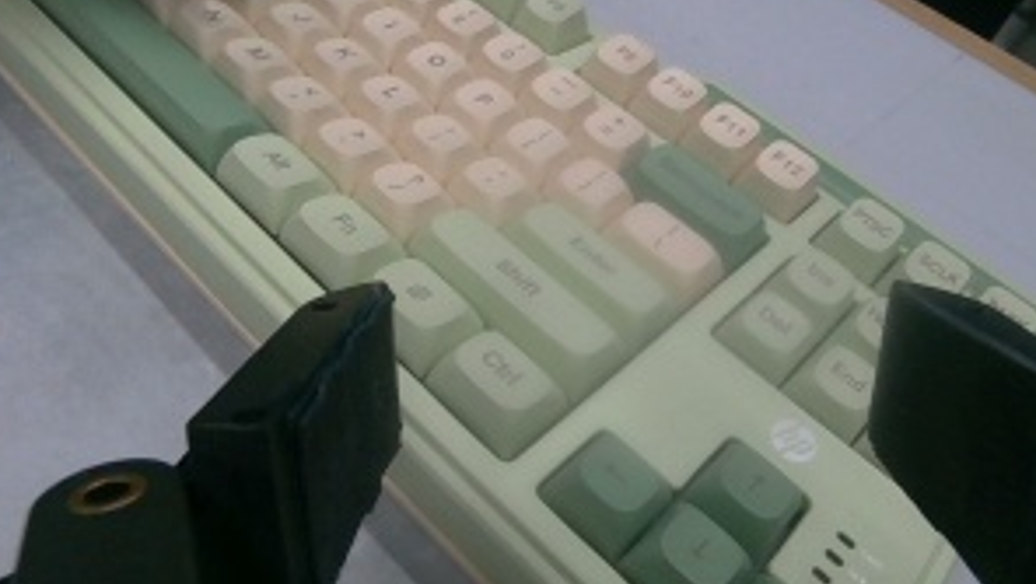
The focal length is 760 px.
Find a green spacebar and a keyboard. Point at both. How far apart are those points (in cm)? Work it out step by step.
Green spacebar: at (173, 85), depth ~ 17.4 cm
Keyboard: at (358, 110), depth ~ 18.9 cm
Gap in the image plane ~ 3.9 cm
Depth gap = 18.9 - 17.4 = 1.5 cm
Distance = sqrt(gap in the image plane**2 + depth gap**2) = sqrt(3.9**2 + 1.5**2) = 4.2 cm
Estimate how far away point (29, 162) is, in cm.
18.4
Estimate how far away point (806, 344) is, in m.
0.170
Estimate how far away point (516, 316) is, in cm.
15.4
